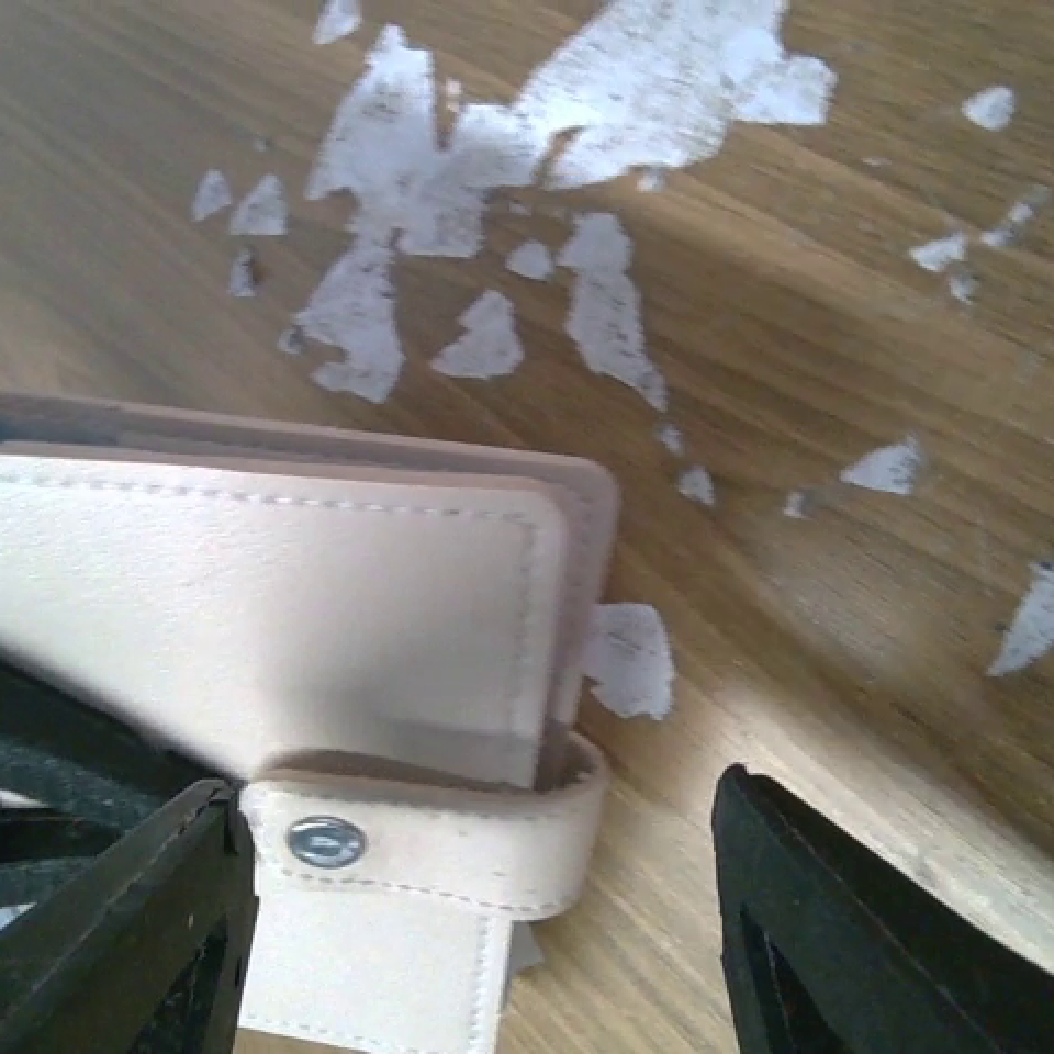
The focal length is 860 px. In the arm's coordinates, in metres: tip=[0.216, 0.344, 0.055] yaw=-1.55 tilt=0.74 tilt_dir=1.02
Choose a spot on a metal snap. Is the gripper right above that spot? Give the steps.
Metal snap: pixel (328, 844)
Where the gripper would land: (525, 802)
Offset right in the image ~ -0.023 m
Offset up in the image ~ -0.009 m
Image right, in the arm's axes = (cos(yaw), sin(yaw)) = (cos(-1.55), sin(-1.55)) = (0.021, -1.000)
Image up, in the arm's axes = (-sin(yaw), cos(yaw)) = (1.000, 0.021)
Move = offset right * image right + offset up * image up = -0.023 * (0.021, -1.000) + (-0.009) * (1.000, 0.021) = (-0.009, 0.023) m
Goal = tip + move = (0.216, 0.344) + (-0.009, 0.023) = (0.207, 0.367) m
Distance to move = sqrt((-0.009)**2 + 0.023**2) = 0.025 m
Lined up (within 0.02 m)? 0.025 >= 0.02, so no
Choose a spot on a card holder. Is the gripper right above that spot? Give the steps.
Card holder: pixel (341, 615)
Where the gripper would land: (525, 802)
Offset right in the image ~ -0.012 m
Offset up in the image ~ 0.023 m
Image right, in the arm's axes = (cos(yaw), sin(yaw)) = (cos(-1.55), sin(-1.55)) = (0.021, -1.000)
Image up, in the arm's axes = (-sin(yaw), cos(yaw)) = (1.000, 0.021)
Move = offset right * image right + offset up * image up = -0.012 * (0.021, -1.000) + 0.023 * (1.000, 0.021) = (0.023, 0.012) m
Goal = tip + move = (0.216, 0.344) + (0.023, 0.012) = (0.239, 0.356) m
Distance to move = sqrt(0.023**2 + 0.012**2) = 0.026 m
Lined up (within 0.02 m)? 0.026 >= 0.02, so no
